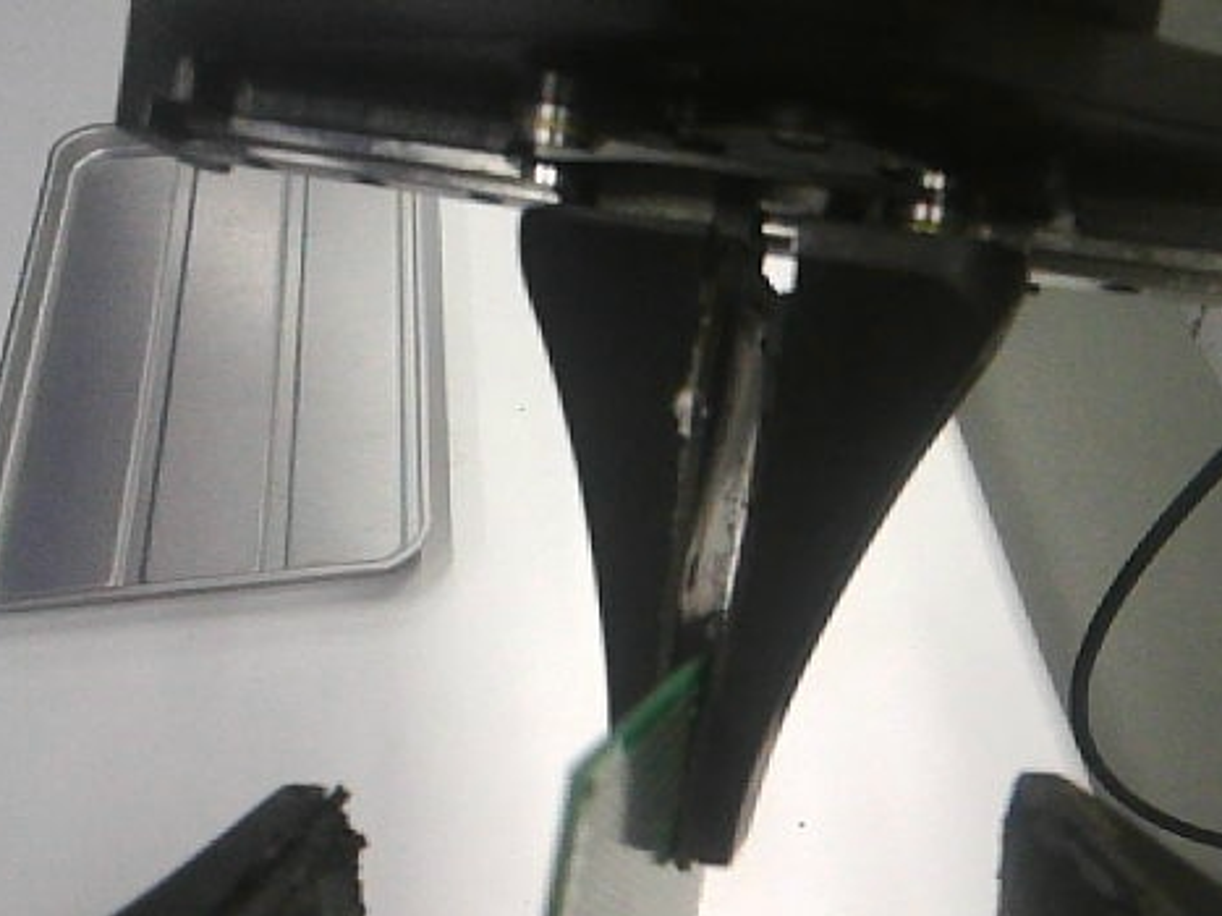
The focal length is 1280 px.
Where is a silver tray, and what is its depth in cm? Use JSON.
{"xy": [223, 359], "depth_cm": 45.8}
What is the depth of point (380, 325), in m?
0.468
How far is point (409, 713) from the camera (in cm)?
37.7
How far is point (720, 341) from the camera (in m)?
0.129
